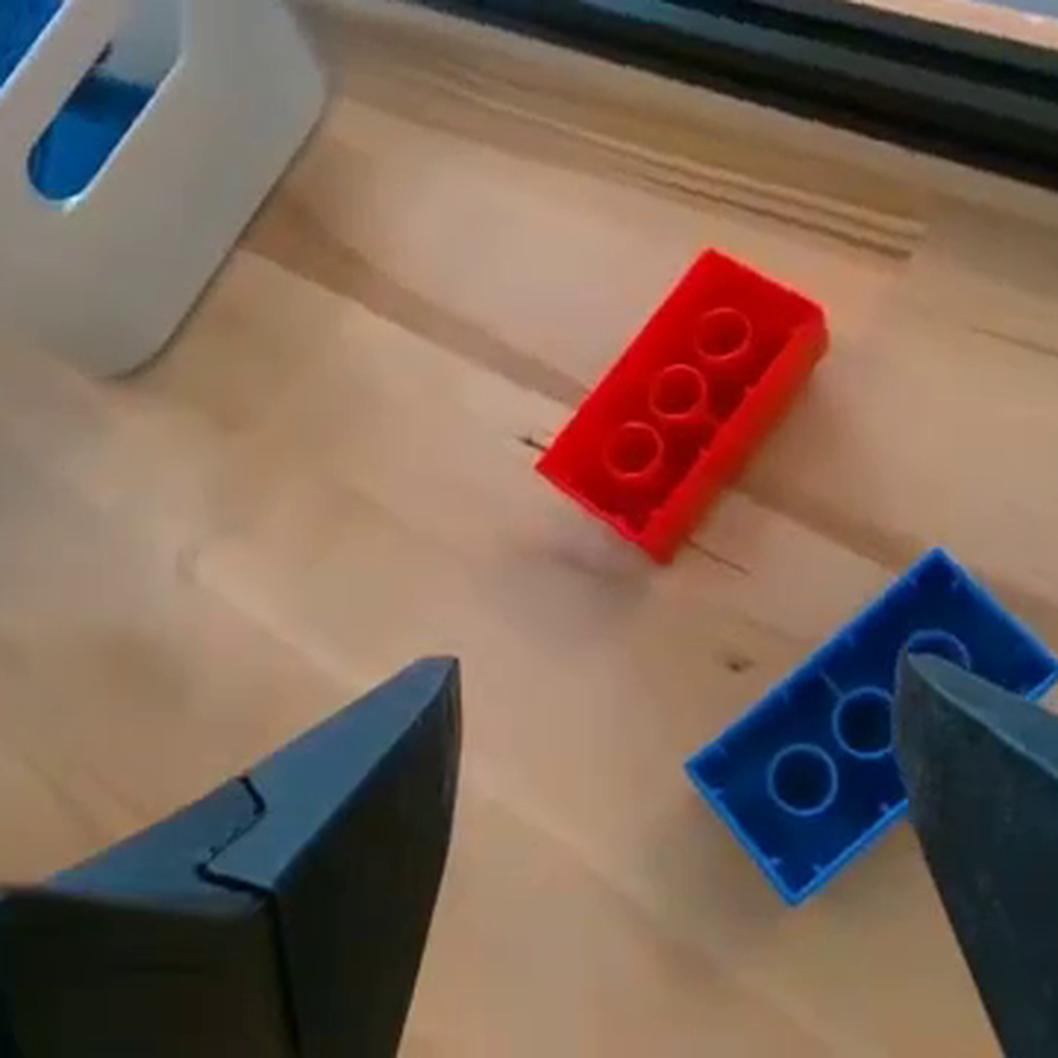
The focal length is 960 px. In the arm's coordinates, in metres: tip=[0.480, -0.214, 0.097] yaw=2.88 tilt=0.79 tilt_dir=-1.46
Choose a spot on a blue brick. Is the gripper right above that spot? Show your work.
Blue brick: at (868, 721)
Where the gripper would land: (796, 767)
Error right in the image ≈ 0.013 m
Error up in the image ≈ 0.008 m
Image right, in the arm's axes = (cos(yaw), sin(yaw)) = (cos(2.88), sin(2.88)) = (-0.966, 0.259)
Image up, in the arm's axes = (-sin(yaw), cos(yaw)) = (-0.259, -0.966)
Move = error right · image right + error up · image up = 0.013 · (-0.966, 0.259) + 0.008 · (-0.259, -0.966) = (-0.015, -0.004) m
Goal = tip + move = (0.480, -0.214) + (-0.015, -0.004) = (0.465, -0.218) m
Distance to move = √((-0.015)² + (-0.004)²) = 0.016 m
Lined up (within 0.02 m)? 0.016 < 0.02, so yes
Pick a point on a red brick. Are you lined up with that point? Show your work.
Red brick: at (680, 395)
Where the gripper would land: (796, 767)
Error right in the image ≈ -0.018 m
Error up in the image ≈ 0.080 m
Image right, in the arm's axes = (cos(yaw), sin(yaw)) = (cos(2.88), sin(2.88)) = (-0.966, 0.259)
Image up, in the arm's axes = (-sin(yaw), cos(yaw)) = (-0.259, -0.966)
Move = error right · image right + error up · image up = -0.018 · (-0.966, 0.259) + 0.080 · (-0.259, -0.966) = (-0.003, -0.082) m
Goal = tip + move = (0.480, -0.214) + (-0.003, -0.082) = (0.477, -0.296) m
Distance to move = √((-0.003)² + (-0.082)²) = 0.082 m
Lined up (within 0.02 m)? 0.082 ≥ 0.02, so no
